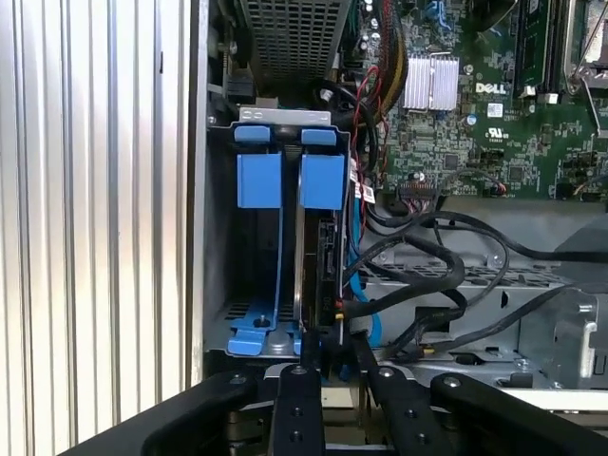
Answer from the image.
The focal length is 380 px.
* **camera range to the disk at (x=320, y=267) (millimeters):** 192
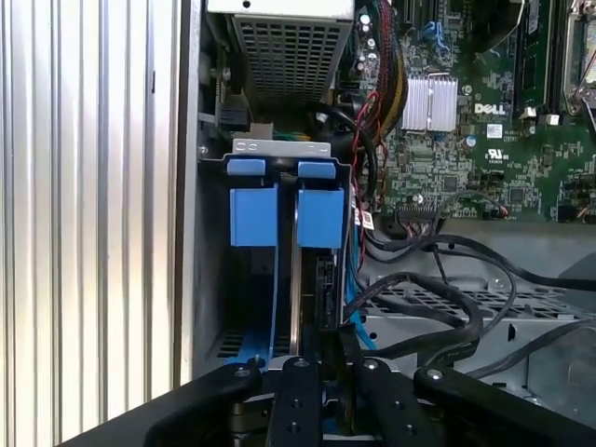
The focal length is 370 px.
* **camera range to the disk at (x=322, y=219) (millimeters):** 168
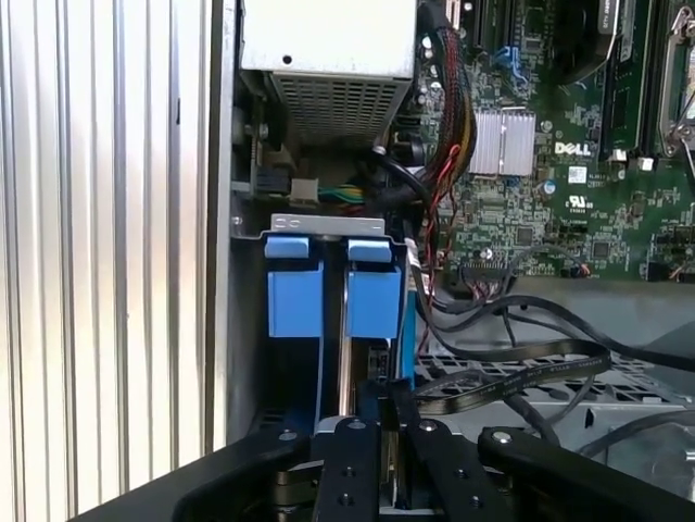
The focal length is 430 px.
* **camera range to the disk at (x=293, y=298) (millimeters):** 169
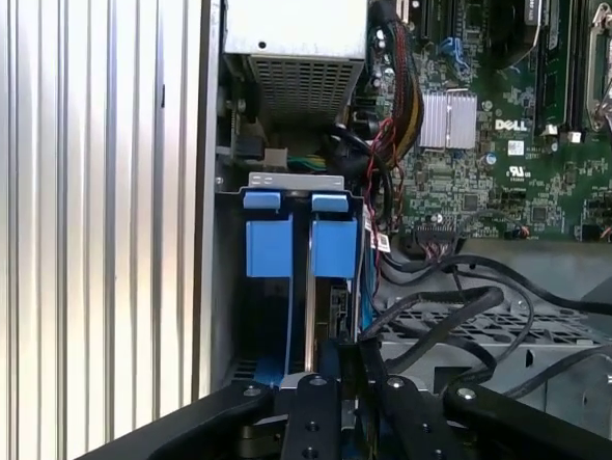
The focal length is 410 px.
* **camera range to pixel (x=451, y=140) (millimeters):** 321
